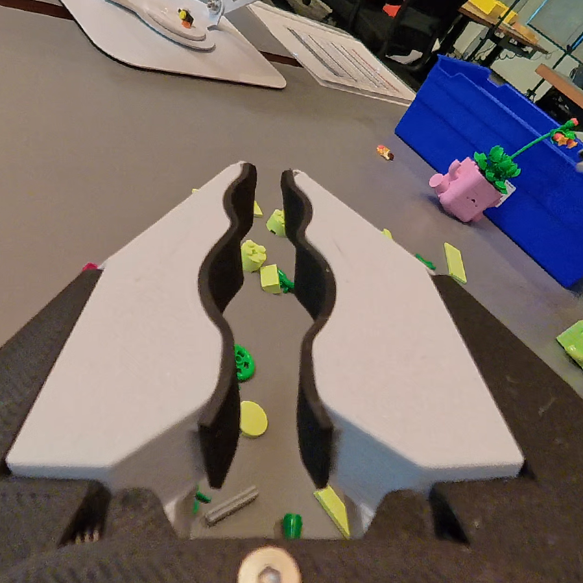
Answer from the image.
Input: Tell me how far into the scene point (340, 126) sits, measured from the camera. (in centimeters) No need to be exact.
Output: Estimated at 55 cm.
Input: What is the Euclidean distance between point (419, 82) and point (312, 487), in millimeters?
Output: Estimated: 3078 mm.
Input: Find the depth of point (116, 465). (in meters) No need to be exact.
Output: 0.07 m or so.
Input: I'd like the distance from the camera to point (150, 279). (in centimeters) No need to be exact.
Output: Maybe 9 cm.
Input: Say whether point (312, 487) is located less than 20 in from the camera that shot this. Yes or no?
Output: Yes
